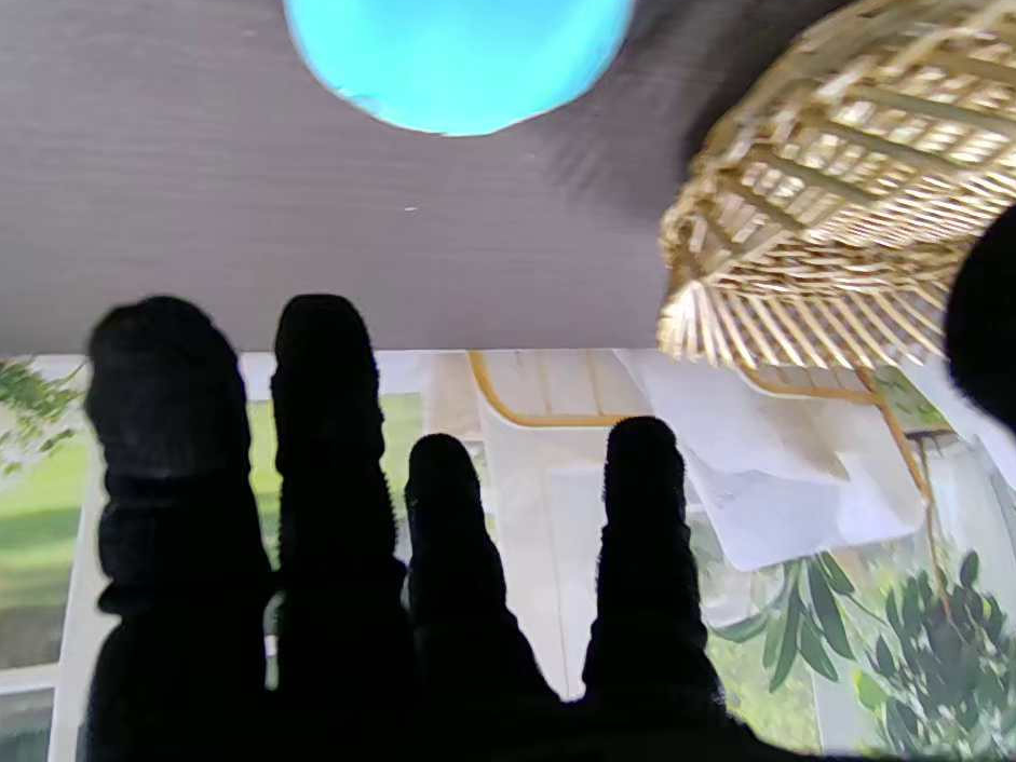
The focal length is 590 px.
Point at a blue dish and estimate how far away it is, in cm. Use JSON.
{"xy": [457, 49], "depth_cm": 15.8}
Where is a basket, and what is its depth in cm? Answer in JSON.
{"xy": [872, 191], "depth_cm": 14.7}
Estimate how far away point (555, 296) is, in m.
0.40
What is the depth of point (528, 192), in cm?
26.8
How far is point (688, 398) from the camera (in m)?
0.56
